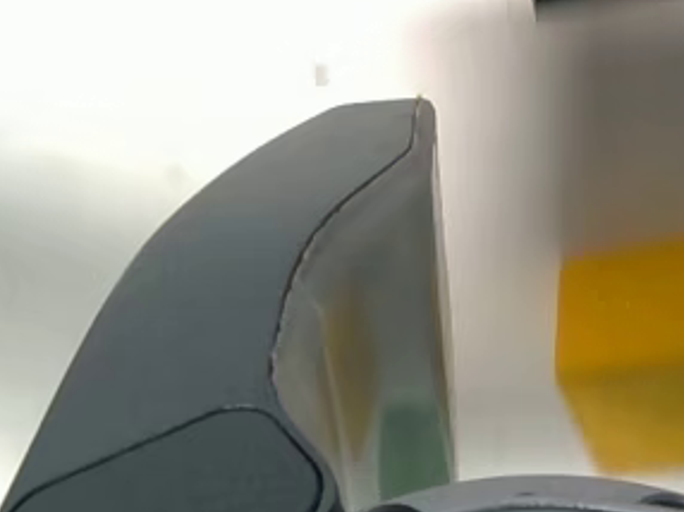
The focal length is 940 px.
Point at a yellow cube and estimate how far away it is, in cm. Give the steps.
Location: (656, 386)
Endpoints: (628, 250), (672, 468)
Size in the image = sqrt((672 - 628)^2 + (468 - 250)^2) = 222 px
Actual size ≈ 5.3 cm
Depth = focal length * actual size / size in the image = 940 * 5.3 / 222 = 22.4 cm
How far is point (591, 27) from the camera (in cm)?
20.0
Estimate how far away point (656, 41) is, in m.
0.200
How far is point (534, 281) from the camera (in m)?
0.247
